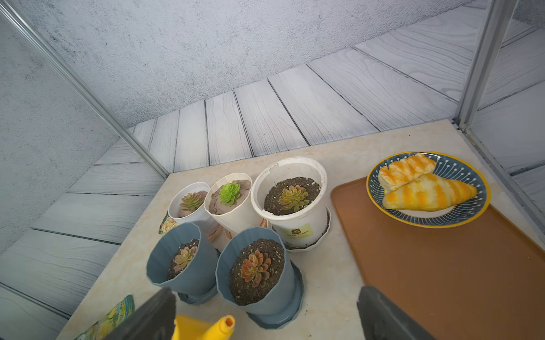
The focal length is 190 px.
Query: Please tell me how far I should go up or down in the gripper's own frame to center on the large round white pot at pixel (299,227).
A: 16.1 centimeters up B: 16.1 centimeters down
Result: B
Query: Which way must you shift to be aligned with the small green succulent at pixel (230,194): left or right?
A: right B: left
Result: B
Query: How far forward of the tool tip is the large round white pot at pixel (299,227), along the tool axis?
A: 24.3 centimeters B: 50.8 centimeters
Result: A
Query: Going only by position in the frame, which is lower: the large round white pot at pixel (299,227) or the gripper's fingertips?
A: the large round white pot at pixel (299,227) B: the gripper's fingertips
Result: B
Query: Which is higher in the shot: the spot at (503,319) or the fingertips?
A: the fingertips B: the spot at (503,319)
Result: A
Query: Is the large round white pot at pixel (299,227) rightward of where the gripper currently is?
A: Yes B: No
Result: A
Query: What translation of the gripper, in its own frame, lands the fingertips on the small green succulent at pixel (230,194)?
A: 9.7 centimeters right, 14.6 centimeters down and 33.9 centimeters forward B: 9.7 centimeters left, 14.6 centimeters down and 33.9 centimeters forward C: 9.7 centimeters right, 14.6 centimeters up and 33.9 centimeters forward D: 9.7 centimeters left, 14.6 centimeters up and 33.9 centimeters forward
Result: B
